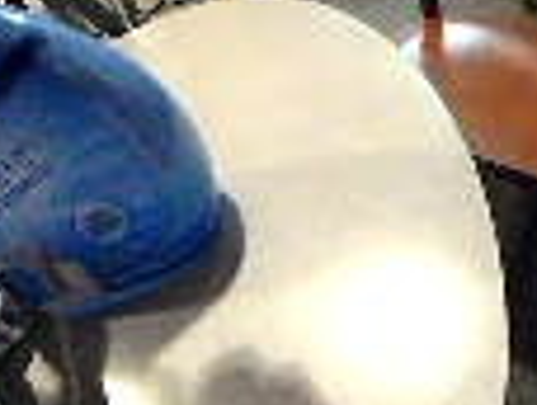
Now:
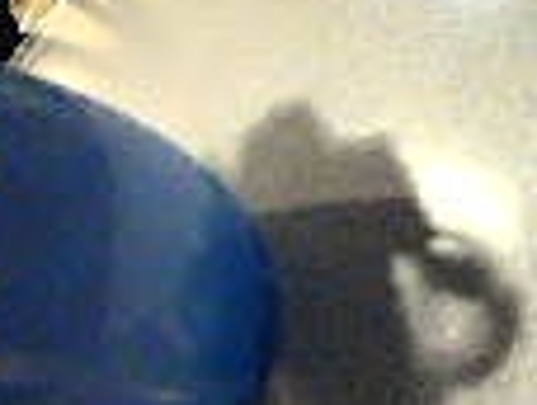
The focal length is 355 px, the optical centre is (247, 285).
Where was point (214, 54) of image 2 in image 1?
[204, 109]
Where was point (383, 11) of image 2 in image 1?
[293, 91]
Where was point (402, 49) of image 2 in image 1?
[297, 108]
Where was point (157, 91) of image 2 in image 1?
hidden
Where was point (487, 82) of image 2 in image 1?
[329, 118]
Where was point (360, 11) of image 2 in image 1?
[282, 91]
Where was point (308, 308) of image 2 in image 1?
[233, 214]
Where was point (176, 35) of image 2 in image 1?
[183, 98]
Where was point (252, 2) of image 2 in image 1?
[230, 83]
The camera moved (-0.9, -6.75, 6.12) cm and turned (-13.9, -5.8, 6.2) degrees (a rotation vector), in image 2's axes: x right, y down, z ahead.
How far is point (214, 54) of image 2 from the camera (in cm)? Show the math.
In image 1: (204, 109)
Lens distortion: too large to triangulate
Depth ≈ 10.7 cm
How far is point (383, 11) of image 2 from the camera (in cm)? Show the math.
In image 1: (293, 91)
Lens distortion: too large to triangulate
Depth ≈ 7.2 cm
